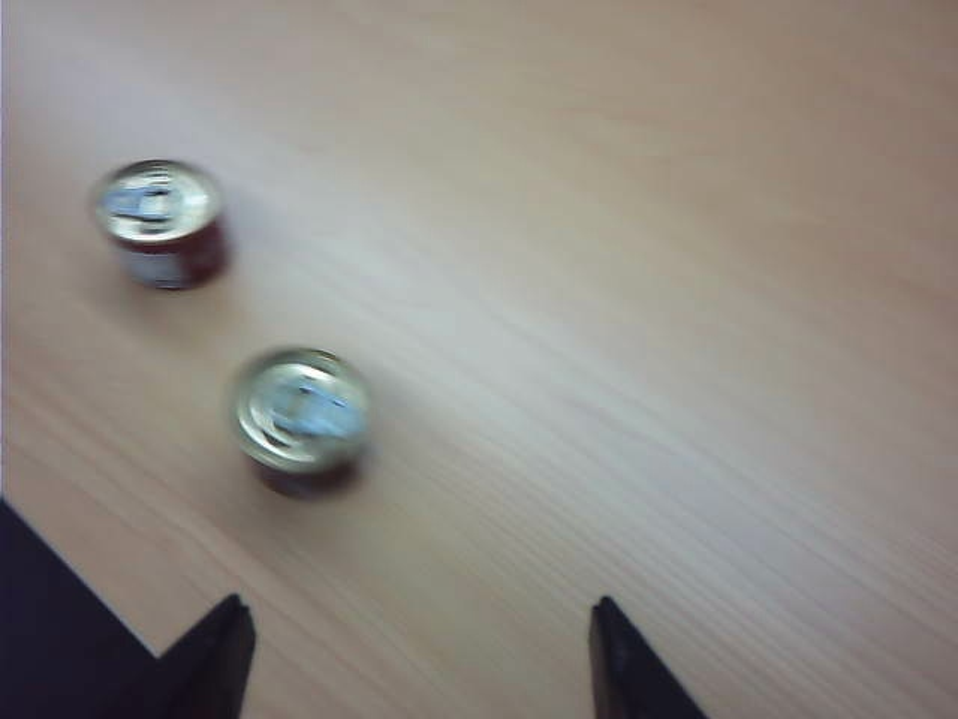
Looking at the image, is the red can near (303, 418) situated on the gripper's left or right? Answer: left
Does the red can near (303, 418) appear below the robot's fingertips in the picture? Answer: no
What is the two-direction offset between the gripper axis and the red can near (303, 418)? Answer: 3 inches to the left, 3 inches down
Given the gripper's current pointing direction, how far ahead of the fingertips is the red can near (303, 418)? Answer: 6 inches
